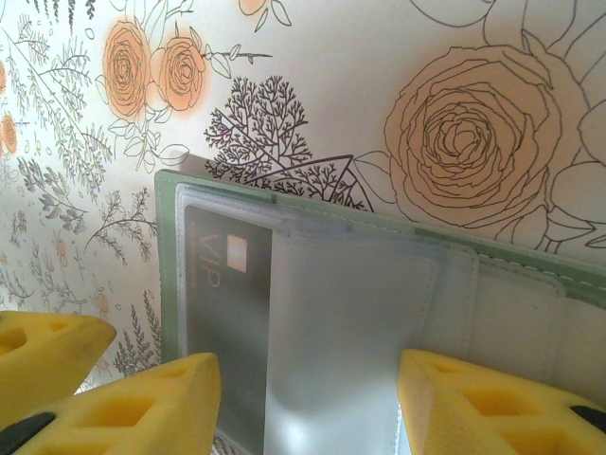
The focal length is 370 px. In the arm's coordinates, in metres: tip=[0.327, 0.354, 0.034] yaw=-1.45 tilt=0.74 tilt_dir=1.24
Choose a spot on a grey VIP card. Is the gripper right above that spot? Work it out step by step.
Grey VIP card: pixel (228, 250)
Spot straight below the gripper: (310, 368)
Gap right in the picture ≈ -0.038 m
Gap up in the picture ≈ 0.025 m
Picture right, in the arm's axes = (cos(yaw), sin(yaw)) = (cos(-1.45), sin(-1.45)) = (0.121, -0.993)
Picture up, in the arm's axes = (-sin(yaw), cos(yaw)) = (0.993, 0.121)
Move = gap right × picture right + gap up × picture up = -0.038 × (0.121, -0.993) + 0.025 × (0.993, 0.121) = (0.020, 0.041) m
Goal = tip + move = (0.327, 0.354) + (0.020, 0.041) = (0.347, 0.395) m
Distance to move = √(0.020² + 0.041²) = 0.046 m
Lined up (within 0.02 m)? 0.046 ≥ 0.02, so no
